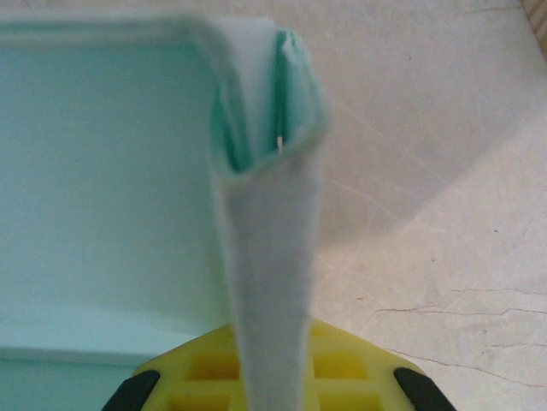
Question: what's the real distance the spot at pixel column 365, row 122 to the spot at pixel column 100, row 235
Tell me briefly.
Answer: 3.5 in or so.

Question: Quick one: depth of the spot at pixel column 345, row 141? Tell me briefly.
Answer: It's about 4.0 in away.

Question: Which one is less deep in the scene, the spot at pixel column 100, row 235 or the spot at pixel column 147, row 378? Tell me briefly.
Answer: Going with the spot at pixel column 147, row 378.

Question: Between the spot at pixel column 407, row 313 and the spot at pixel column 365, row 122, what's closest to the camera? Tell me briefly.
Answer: I'd say the spot at pixel column 365, row 122.

